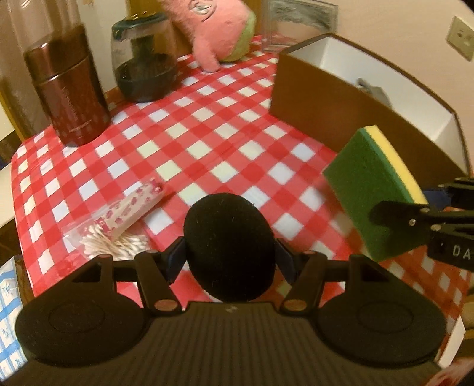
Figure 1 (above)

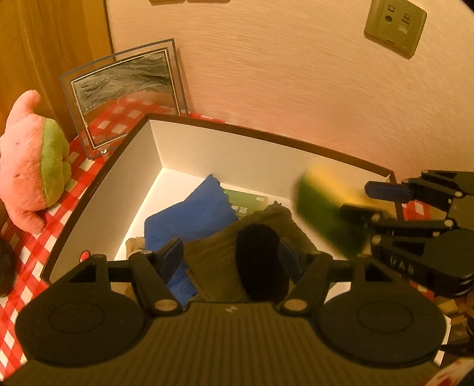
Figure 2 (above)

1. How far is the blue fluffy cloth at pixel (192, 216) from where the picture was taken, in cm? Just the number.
27.3
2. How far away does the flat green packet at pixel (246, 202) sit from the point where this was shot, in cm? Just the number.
32.6
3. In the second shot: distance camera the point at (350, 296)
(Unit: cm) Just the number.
5.9
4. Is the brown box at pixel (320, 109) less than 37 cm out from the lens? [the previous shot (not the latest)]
yes
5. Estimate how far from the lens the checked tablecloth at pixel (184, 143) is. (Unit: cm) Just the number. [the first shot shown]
31.9
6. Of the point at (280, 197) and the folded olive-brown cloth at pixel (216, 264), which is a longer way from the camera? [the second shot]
point at (280, 197)
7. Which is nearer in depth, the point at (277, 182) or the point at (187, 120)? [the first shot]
point at (277, 182)
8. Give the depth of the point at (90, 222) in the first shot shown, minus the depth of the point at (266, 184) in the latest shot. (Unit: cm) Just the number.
-9.2
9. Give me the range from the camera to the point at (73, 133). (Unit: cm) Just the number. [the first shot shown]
28.4
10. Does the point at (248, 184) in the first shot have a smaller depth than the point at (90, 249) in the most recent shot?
no
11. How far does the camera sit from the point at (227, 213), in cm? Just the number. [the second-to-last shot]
14.7
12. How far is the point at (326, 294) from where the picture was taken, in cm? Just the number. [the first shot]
20.6
